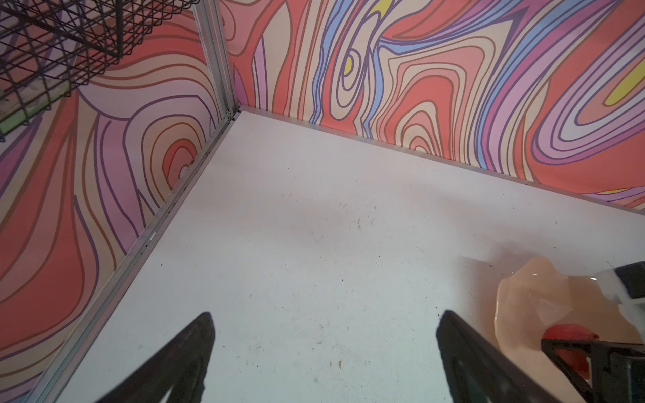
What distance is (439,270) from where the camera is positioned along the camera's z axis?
1.273 ft

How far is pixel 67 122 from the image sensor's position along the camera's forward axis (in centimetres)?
25.4

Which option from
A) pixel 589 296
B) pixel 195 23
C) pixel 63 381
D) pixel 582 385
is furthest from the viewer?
pixel 195 23

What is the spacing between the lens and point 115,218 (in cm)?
34.3

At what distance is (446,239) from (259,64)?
0.510 metres

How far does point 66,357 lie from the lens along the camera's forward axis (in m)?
0.295

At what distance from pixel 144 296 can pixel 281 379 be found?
215 millimetres

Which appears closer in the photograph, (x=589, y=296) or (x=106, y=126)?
(x=106, y=126)

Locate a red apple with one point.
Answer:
[568, 335]

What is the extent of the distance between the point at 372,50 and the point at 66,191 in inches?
19.86

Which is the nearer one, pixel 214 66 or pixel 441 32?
pixel 441 32

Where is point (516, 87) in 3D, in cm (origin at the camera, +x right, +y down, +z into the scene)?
(36.6, -19.6, 42.9)

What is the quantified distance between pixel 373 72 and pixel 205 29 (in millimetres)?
332

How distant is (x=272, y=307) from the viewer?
32.3 centimetres

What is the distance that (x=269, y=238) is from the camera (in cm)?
37.8

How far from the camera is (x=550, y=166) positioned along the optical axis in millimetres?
531

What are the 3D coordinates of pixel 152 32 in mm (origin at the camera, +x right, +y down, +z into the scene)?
(-253, -227, 330)

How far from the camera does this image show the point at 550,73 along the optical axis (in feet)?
1.318
